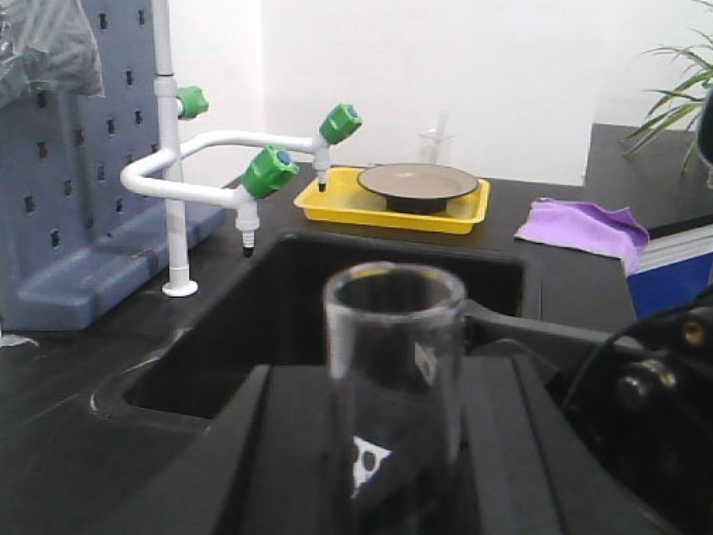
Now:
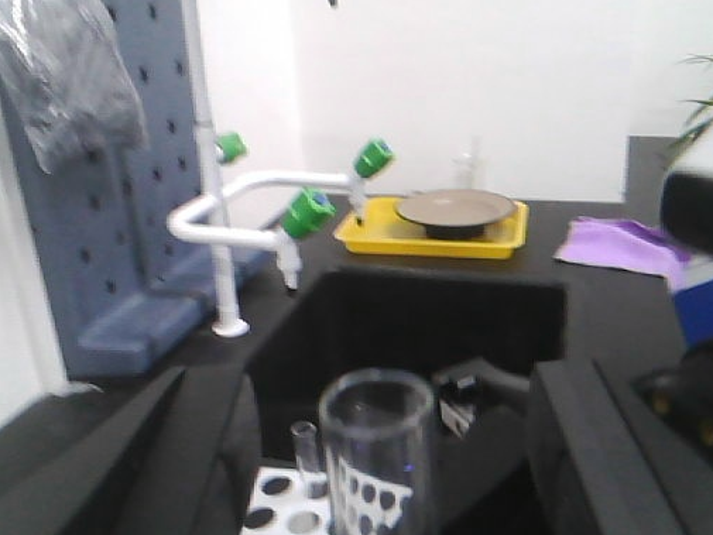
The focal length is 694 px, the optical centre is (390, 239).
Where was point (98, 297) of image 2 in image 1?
[40, 248]
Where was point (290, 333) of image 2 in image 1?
[243, 298]
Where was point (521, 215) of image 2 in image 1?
[484, 192]
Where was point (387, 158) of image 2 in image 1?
[355, 124]
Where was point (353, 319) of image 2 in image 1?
[309, 288]
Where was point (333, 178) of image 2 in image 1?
[298, 141]
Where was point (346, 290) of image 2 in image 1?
[303, 257]
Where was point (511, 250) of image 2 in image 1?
[472, 226]
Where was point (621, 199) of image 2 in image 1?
[583, 183]
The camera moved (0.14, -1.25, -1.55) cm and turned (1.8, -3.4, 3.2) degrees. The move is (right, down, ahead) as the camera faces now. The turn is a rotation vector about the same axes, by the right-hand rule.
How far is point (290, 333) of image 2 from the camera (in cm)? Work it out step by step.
In image 1: (243, 298)
Lens distortion: small
With the camera's turn undone = (243, 298) rotated by (-1.8, 3.4, -3.2) degrees = (289, 326)
Disparity in y = 326 - 333 = -7 px, too small to triangulate
Estimated depth ≈ 99.8 cm
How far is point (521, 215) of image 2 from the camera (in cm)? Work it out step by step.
In image 1: (484, 192)
Lens distortion: small
With the camera's turn undone = (484, 192) rotated by (-1.8, 3.4, -3.2) degrees = (524, 207)
Disparity in y = 207 - 215 = -8 px, too small to triangulate
Estimated depth ≈ 128.5 cm
